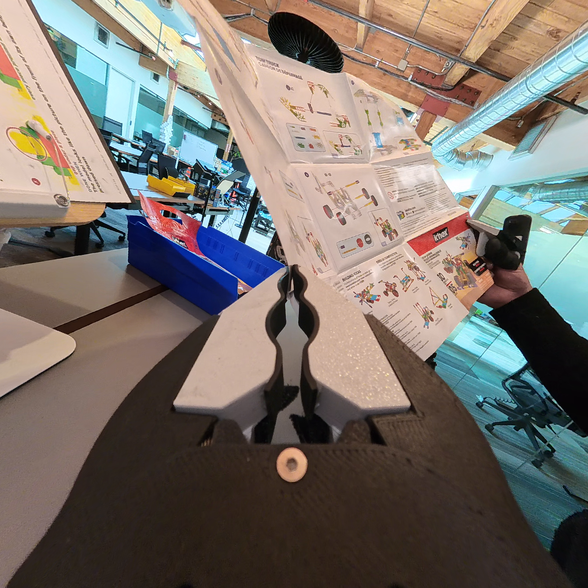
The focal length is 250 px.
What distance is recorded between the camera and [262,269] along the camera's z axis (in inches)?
24.87

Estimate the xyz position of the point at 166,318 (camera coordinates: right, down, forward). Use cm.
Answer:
(-21.9, 4.1, 42.2)

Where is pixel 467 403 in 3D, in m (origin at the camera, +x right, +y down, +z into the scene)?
(1.891, 1.190, 2.689)

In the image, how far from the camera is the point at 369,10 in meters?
2.77

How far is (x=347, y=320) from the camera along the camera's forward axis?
0.09m

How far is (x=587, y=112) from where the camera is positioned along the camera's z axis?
2.37 metres

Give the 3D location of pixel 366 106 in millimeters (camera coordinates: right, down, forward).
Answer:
(91, -237, 311)

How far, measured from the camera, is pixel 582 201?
245.8cm

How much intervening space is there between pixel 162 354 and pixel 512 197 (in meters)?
4.37

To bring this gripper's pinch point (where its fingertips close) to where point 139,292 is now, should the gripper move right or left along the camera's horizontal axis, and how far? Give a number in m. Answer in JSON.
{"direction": "left", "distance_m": 0.285}

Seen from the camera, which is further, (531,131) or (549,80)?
(531,131)

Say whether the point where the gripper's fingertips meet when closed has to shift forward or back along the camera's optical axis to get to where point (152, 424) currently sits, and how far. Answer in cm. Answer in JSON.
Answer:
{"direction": "back", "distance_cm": 9.2}

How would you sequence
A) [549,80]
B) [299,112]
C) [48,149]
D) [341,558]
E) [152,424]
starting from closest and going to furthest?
[341,558], [152,424], [299,112], [48,149], [549,80]

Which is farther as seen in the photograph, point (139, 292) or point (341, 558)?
point (139, 292)

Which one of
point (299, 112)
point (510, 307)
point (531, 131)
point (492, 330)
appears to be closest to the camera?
point (299, 112)

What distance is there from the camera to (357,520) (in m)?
0.04

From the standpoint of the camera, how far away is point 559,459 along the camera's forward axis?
238.8 centimetres

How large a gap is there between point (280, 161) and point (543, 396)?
3809mm

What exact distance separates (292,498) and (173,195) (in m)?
2.89

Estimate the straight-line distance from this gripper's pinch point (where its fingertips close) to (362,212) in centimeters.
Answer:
14.9

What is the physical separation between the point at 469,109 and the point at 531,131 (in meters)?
0.79

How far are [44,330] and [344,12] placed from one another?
3767mm

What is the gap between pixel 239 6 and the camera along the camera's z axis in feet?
11.10

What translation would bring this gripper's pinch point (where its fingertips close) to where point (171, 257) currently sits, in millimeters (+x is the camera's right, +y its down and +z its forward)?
(-235, -54, 320)

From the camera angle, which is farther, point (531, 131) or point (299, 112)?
point (531, 131)

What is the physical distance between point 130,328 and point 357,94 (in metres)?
0.44

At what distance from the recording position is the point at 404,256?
1.160 ft
